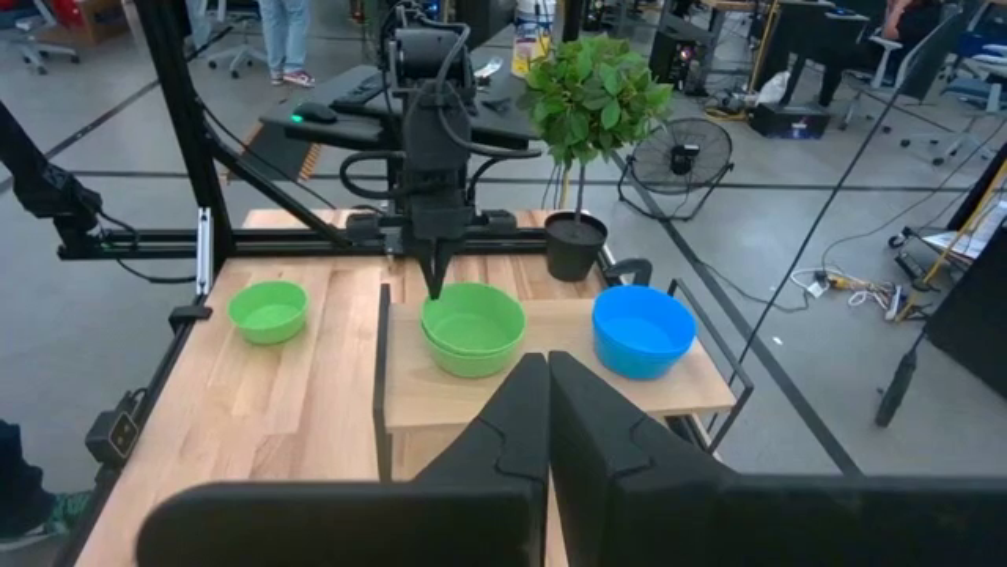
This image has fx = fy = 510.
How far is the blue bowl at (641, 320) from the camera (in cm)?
56.9
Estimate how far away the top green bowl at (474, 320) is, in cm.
58.8
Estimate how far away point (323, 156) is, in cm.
315.6
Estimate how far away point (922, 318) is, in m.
2.356
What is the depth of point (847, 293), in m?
2.474
